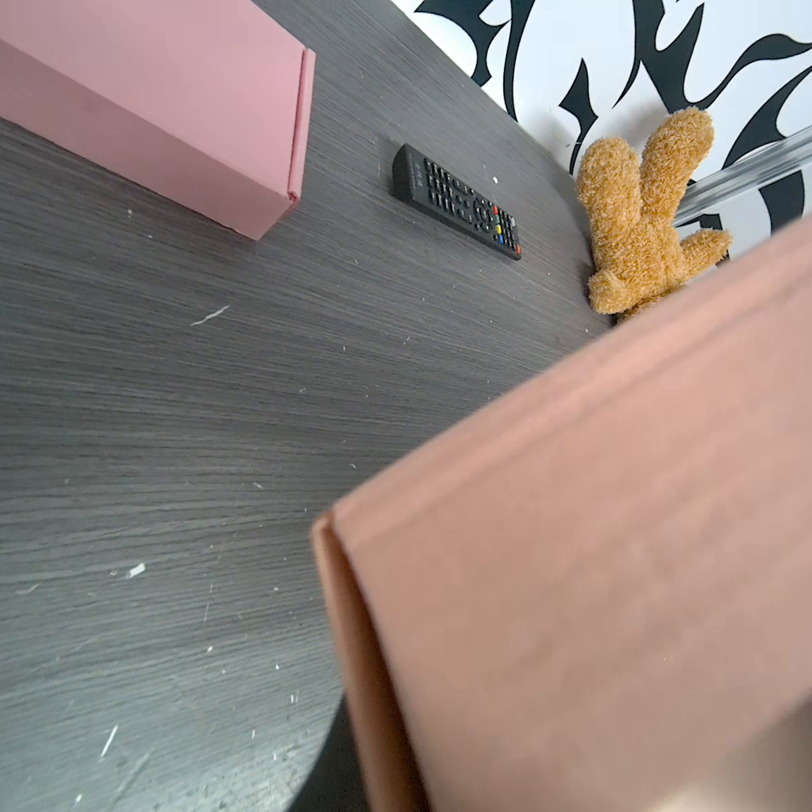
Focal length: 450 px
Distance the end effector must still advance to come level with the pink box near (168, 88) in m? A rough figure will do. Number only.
0.18
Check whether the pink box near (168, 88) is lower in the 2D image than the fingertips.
no
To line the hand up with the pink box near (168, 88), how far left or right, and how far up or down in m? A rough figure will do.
0.11 left; 0.11 up
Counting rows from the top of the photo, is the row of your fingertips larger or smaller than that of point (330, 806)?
smaller
